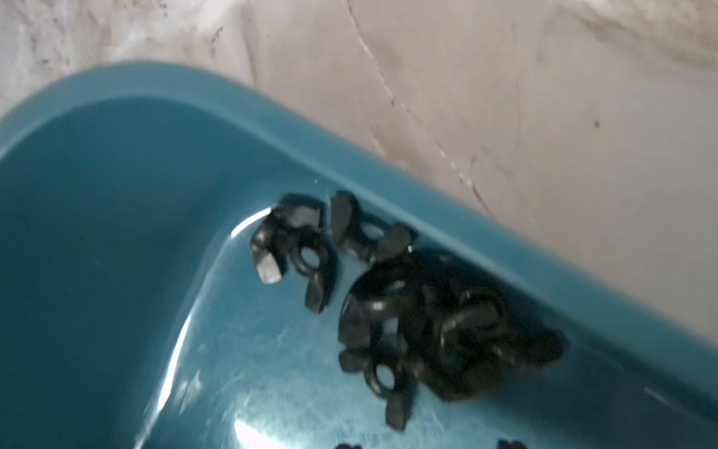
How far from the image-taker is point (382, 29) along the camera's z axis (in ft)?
0.427

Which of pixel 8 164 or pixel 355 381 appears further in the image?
pixel 355 381

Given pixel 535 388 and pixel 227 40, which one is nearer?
pixel 535 388

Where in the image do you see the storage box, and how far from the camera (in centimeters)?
[96, 89], 8.7 centimeters

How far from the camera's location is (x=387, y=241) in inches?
4.74

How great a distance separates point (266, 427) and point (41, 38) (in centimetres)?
15.6

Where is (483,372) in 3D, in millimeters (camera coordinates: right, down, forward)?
(33, 36, 108)

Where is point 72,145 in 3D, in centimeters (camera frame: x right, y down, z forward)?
(-5.6, -1.5, 9.6)

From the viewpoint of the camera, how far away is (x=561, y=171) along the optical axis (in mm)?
111

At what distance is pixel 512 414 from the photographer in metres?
0.112

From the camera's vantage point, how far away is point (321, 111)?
13.8 cm

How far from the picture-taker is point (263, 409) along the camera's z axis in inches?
5.47

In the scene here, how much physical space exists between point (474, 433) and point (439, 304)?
0.127 feet

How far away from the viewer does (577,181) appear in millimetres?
109

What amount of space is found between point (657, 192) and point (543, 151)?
0.105 feet

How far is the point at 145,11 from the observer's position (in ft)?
0.530

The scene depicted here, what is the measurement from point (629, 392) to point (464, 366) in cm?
4.4
